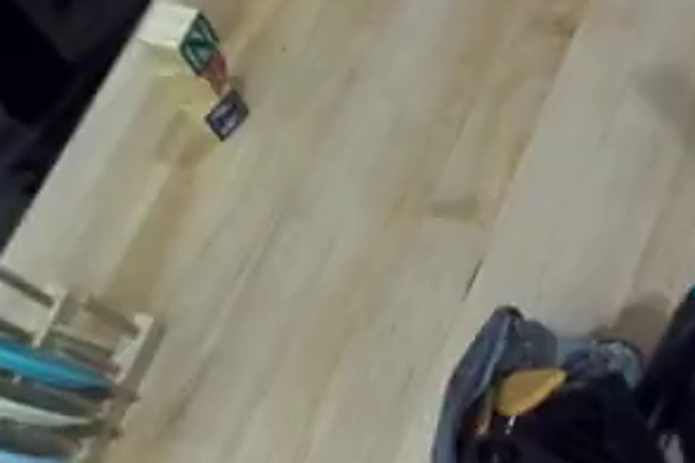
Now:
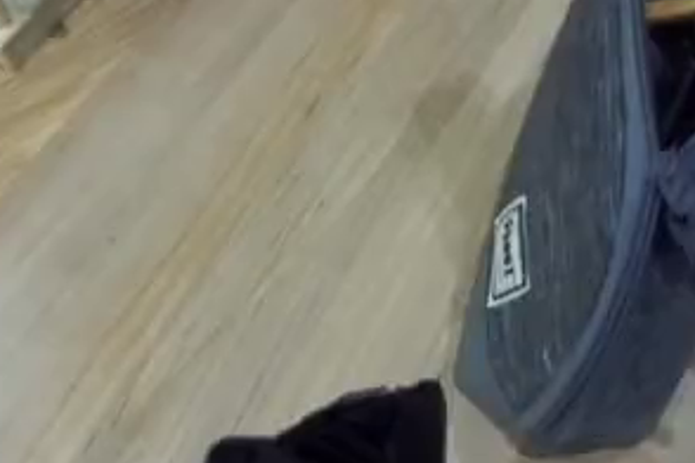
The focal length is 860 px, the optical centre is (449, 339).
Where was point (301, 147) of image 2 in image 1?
out of view
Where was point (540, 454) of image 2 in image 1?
out of view
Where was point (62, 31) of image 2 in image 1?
out of view
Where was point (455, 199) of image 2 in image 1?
out of view
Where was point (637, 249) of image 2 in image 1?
out of view
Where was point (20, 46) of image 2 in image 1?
out of view
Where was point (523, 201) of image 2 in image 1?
out of view
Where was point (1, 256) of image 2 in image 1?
out of view
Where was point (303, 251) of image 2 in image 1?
out of view
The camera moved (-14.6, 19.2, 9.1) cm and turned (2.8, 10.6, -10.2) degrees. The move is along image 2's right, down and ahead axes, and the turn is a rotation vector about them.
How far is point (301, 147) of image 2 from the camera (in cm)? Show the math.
Same point in image 1: out of view, so can't triangulate
Depth by eye ≈ 36.2 cm
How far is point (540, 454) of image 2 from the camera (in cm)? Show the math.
Same point in image 1: out of view, so can't triangulate
Depth by eye ≈ 31.5 cm
